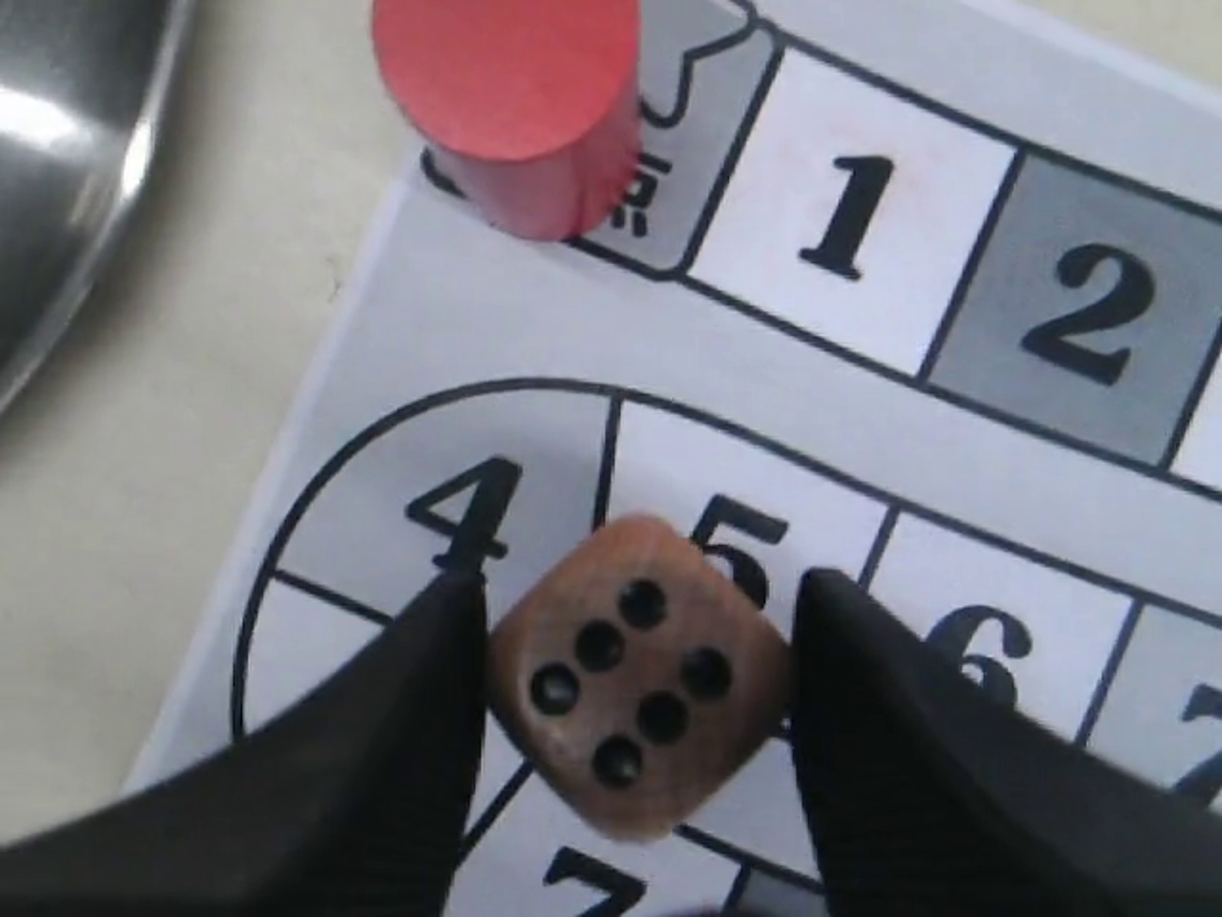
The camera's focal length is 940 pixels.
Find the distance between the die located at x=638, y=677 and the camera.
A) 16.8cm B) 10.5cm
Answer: B
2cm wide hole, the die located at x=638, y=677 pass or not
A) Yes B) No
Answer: B
